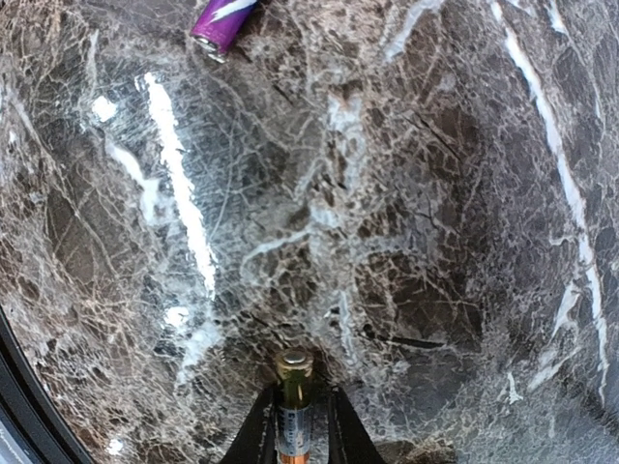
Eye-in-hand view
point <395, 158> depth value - 8.0 cm
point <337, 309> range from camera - 8.8 cm
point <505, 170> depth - 8.0 cm
